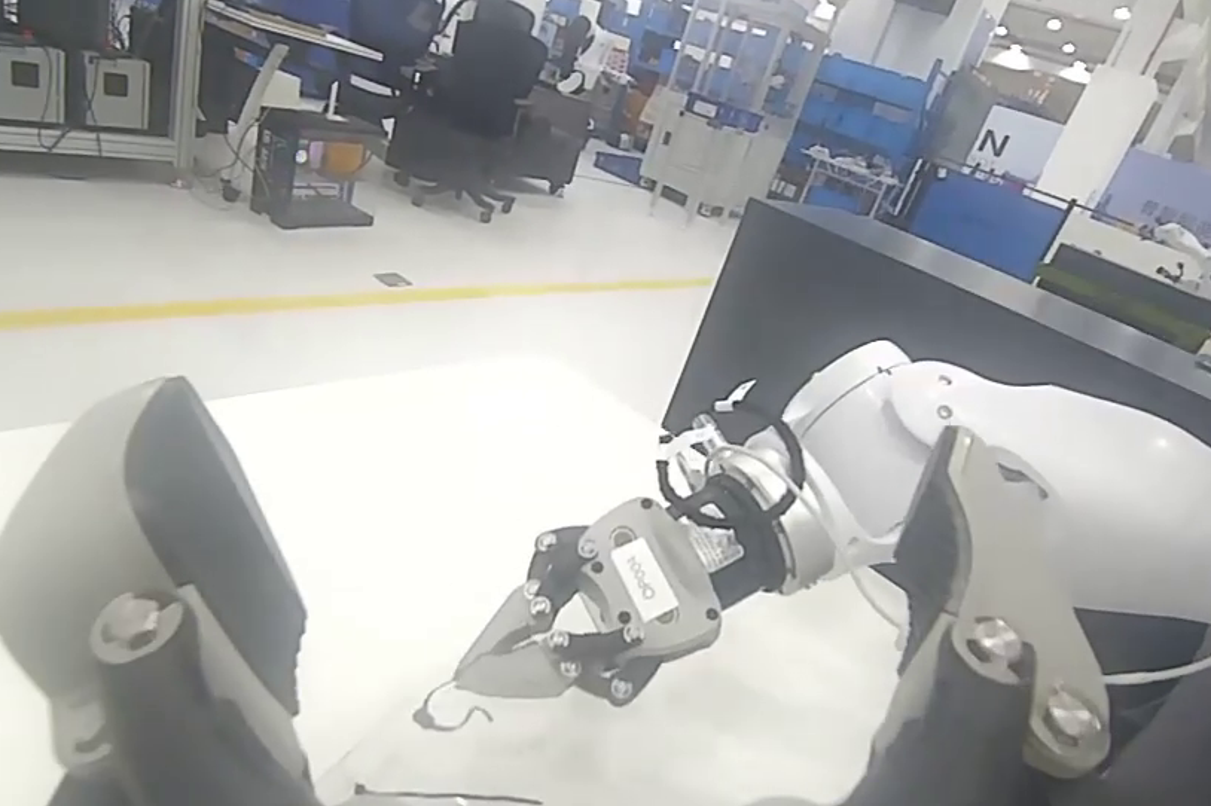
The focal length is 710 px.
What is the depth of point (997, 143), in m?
6.31
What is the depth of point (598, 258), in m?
4.04
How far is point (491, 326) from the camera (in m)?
2.73
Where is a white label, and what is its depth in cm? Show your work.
Location: (640, 573)
Opposite edges: (627, 543), (662, 615)
Span in pixels = sqrt((662 - 627)**2 + (615 - 543)**2) = 80 px
Physical span ~ 3.5 cm
Distance = focal length * physical span / span in pixels = 710 * 3.5 / 80 = 31.1 cm
